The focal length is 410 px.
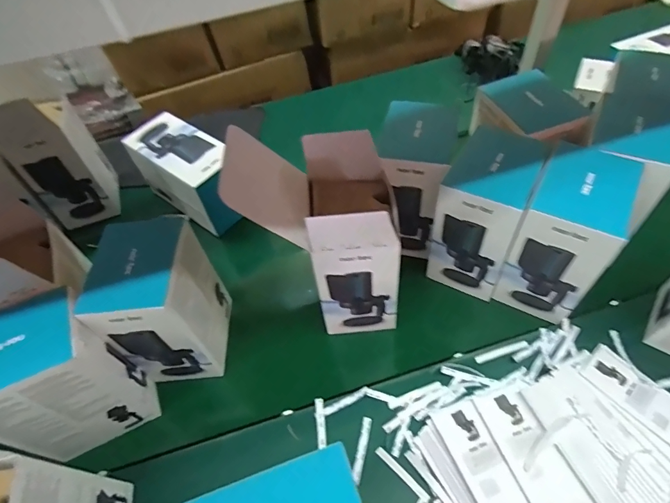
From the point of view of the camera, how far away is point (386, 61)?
119.2 centimetres

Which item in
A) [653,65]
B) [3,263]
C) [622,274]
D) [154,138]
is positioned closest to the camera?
[3,263]

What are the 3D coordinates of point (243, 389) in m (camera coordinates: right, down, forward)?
(-0.164, 0.248, 0.729)

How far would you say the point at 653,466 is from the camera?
0.512 m

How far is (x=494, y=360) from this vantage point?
0.639 m

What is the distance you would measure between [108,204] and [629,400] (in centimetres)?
104.1

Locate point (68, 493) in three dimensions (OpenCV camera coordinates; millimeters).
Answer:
(-293, 265, 447)

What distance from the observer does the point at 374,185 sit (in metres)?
0.594

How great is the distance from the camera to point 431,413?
59.1 cm

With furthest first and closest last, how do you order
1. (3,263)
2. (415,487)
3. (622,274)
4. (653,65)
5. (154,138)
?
1. (622,274)
2. (154,138)
3. (653,65)
4. (415,487)
5. (3,263)

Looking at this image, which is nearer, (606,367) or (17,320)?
(17,320)

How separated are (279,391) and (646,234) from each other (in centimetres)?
91.4

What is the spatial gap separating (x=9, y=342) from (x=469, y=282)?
0.653 meters

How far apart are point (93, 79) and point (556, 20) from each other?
58.28 inches

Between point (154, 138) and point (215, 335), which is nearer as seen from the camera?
point (215, 335)

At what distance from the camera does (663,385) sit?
23.19 inches

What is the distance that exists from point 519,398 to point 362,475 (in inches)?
9.61

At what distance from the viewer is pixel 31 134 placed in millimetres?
737

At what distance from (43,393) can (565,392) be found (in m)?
0.672

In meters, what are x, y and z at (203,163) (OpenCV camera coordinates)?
(-0.250, -0.168, 0.774)

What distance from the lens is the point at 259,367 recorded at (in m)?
0.733

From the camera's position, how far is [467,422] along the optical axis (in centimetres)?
57.1

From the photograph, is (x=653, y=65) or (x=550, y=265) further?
(x=653, y=65)
